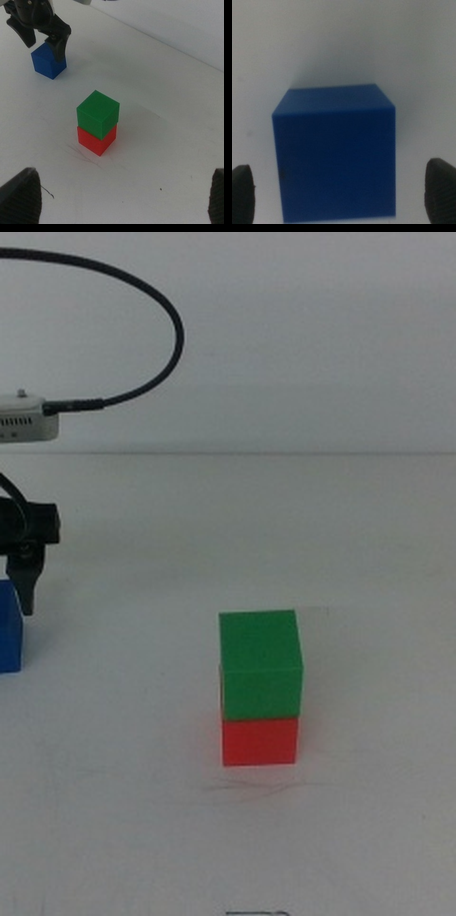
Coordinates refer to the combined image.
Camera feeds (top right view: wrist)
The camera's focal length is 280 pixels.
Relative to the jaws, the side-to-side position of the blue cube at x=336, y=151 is 0.002 m left.
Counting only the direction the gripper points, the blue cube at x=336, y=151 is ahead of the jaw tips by 0.011 m.
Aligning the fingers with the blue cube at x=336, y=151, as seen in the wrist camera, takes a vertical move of 0.010 m up.
